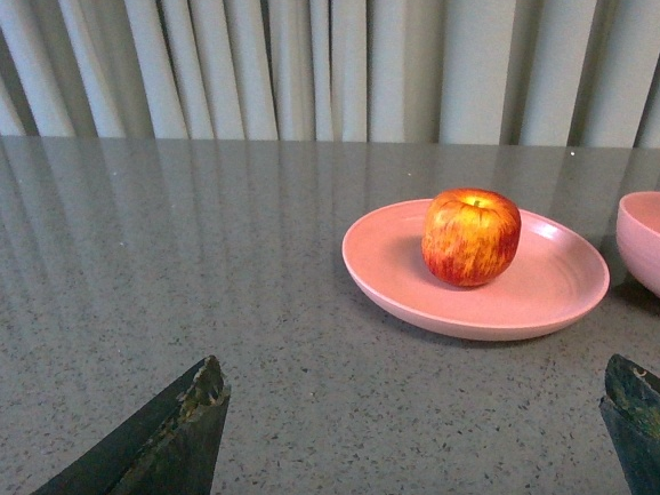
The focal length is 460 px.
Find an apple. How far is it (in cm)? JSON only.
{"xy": [471, 237], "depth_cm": 30.2}
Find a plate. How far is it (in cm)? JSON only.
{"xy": [554, 281], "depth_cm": 34.6}
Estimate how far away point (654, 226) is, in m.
0.379
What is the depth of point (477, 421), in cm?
23.6
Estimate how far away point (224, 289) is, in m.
0.343
